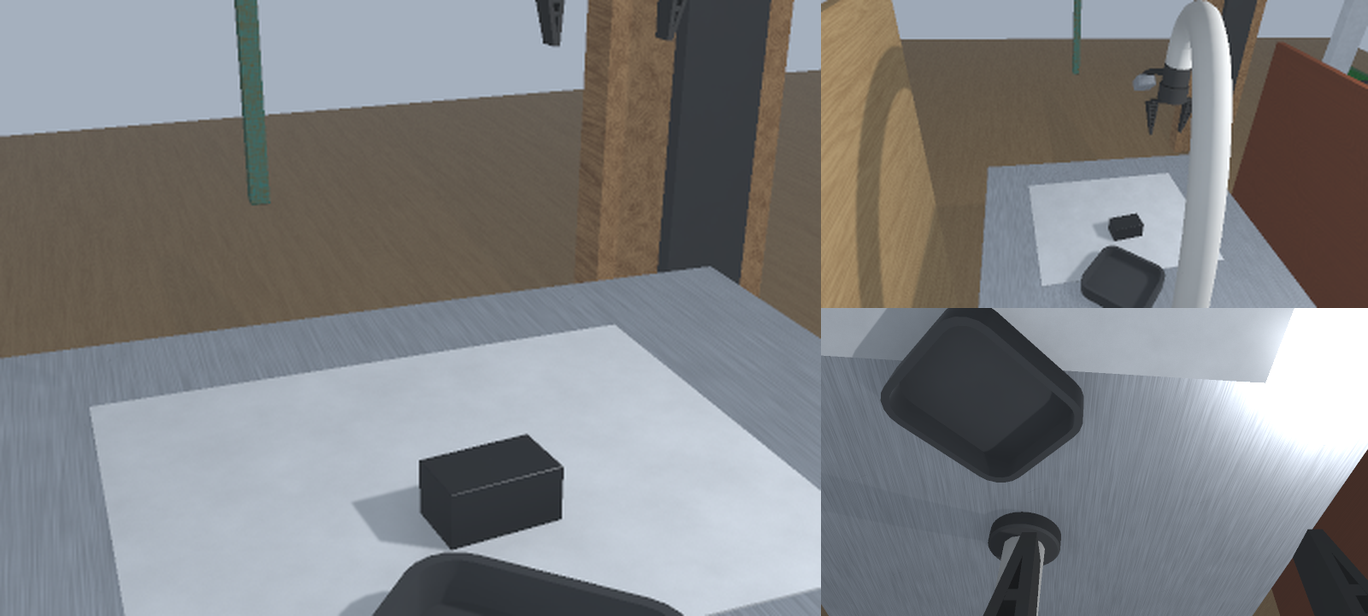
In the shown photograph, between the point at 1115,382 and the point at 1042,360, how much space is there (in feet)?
0.236

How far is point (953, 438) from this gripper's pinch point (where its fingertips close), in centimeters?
36.5

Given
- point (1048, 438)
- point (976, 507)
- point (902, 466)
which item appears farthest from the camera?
point (976, 507)

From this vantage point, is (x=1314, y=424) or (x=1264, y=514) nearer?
(x=1314, y=424)

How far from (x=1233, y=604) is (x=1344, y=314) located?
0.461 meters

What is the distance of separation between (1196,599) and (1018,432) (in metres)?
0.397

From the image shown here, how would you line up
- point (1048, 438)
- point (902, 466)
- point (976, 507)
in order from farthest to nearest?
point (976, 507)
point (902, 466)
point (1048, 438)

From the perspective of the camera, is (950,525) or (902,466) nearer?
(902,466)

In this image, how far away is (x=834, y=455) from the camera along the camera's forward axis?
467mm

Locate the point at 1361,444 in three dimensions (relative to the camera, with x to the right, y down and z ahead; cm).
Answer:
(27.4, -1.8, 44.7)

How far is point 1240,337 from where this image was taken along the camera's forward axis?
1.202 ft

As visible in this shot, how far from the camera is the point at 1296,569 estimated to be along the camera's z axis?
0.889 metres

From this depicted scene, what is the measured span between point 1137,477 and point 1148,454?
3.4 cm

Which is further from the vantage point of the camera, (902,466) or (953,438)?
(902,466)

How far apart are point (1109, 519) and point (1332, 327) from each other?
0.307 m

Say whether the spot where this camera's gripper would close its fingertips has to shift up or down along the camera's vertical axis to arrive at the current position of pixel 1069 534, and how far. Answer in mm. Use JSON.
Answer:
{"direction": "down", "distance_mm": 72}

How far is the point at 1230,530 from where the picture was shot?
545mm

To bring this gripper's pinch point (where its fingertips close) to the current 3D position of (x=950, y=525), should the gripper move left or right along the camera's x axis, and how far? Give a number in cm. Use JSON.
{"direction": "left", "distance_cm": 19.9}

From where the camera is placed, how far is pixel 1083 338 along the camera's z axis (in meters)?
0.370

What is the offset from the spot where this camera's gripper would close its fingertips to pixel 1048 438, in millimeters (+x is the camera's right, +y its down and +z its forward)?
(-64, -43, 322)

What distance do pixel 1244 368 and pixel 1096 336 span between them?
0.135 metres

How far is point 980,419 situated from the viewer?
425 mm

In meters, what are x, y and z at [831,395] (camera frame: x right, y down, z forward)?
(-0.250, -0.064, 0.414)

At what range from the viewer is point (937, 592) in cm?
65.5

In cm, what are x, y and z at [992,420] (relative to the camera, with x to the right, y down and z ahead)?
(-10.0, -4.1, 42.6)

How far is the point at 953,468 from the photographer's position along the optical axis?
0.478 metres

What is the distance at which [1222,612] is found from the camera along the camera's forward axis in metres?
0.685
